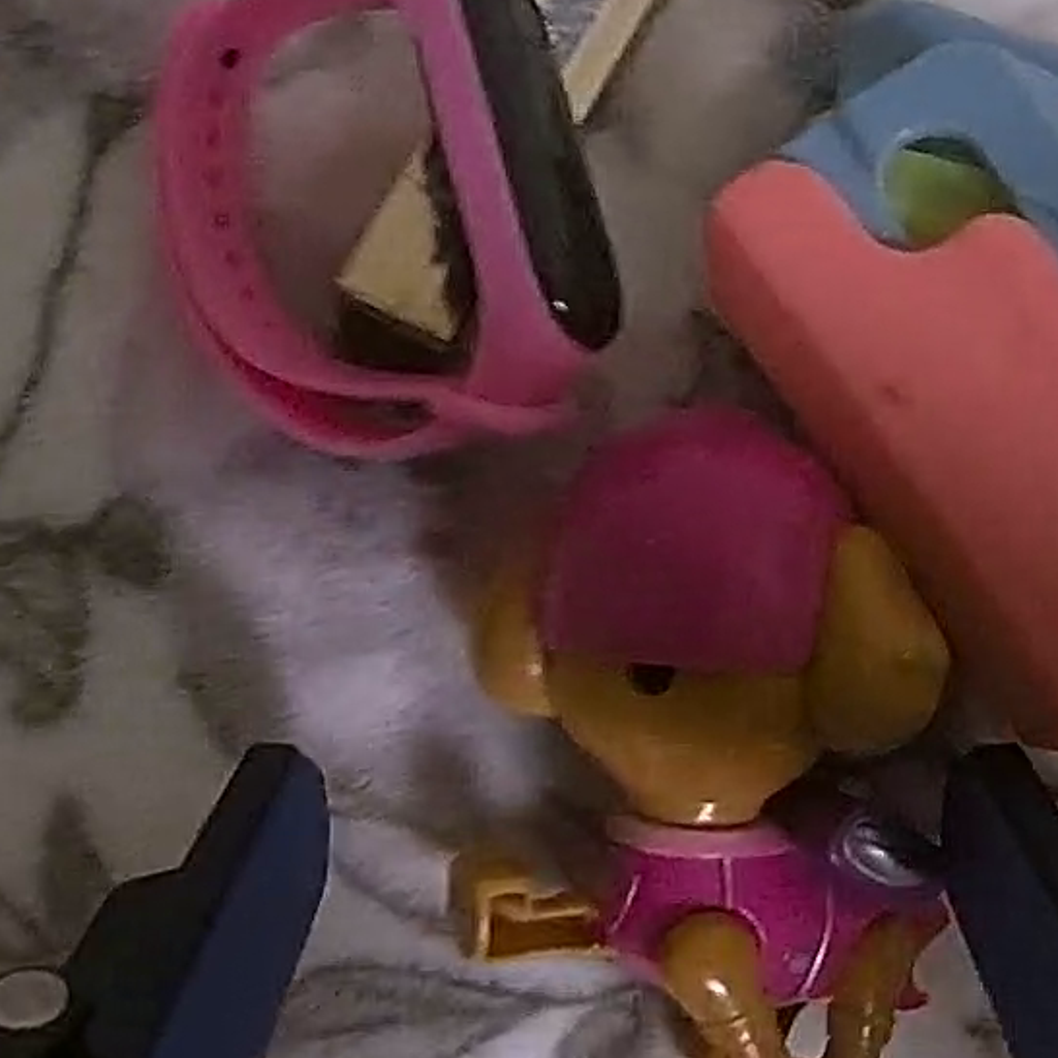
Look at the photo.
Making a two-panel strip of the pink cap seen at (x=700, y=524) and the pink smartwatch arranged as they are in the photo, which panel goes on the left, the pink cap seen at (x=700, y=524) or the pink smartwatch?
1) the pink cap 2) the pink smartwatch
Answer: 2) the pink smartwatch
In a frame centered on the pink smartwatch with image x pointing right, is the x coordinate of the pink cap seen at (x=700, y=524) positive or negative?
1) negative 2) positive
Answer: 2) positive
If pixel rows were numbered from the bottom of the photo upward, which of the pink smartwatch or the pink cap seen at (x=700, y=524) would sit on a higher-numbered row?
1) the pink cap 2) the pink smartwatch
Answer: 2) the pink smartwatch
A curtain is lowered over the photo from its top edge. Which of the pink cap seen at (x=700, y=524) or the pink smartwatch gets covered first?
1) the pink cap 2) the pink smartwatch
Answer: 2) the pink smartwatch
